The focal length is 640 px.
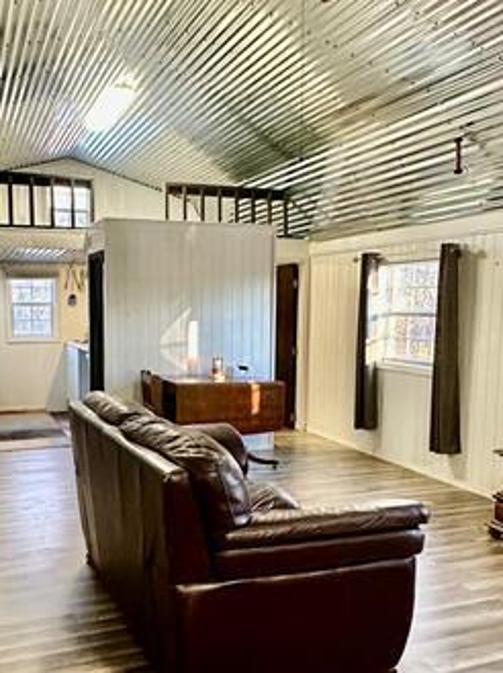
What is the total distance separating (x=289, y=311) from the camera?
26.4 feet

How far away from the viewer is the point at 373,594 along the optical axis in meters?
2.55

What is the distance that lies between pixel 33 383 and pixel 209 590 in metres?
7.37

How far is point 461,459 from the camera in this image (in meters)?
5.78

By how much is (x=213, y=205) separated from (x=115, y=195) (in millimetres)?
1684

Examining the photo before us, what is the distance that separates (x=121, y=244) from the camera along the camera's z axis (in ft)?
19.7

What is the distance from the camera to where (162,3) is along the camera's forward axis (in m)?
4.24

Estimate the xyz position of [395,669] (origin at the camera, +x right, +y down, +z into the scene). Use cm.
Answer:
(58, 139, 269)

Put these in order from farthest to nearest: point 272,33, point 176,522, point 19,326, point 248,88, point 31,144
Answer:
1. point 19,326
2. point 31,144
3. point 248,88
4. point 272,33
5. point 176,522

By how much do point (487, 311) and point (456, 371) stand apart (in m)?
0.55

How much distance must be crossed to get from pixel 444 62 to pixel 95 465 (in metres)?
3.23

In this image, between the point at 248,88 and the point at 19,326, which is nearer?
the point at 248,88

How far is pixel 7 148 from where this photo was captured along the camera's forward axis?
7.26 meters

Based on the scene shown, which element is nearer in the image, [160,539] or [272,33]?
[160,539]

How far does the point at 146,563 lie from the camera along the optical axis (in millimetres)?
2528

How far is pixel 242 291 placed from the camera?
657 centimetres

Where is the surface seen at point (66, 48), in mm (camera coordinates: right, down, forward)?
(-1381, -2096, 4703)

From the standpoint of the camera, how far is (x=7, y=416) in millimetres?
8646

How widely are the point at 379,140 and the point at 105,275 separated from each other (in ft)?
8.65

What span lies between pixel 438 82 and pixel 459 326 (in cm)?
209

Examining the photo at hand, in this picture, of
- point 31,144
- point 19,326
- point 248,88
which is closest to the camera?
point 248,88

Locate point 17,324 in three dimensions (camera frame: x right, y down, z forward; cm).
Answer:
(-339, -16, 892)

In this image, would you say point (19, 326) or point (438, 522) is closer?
point (438, 522)
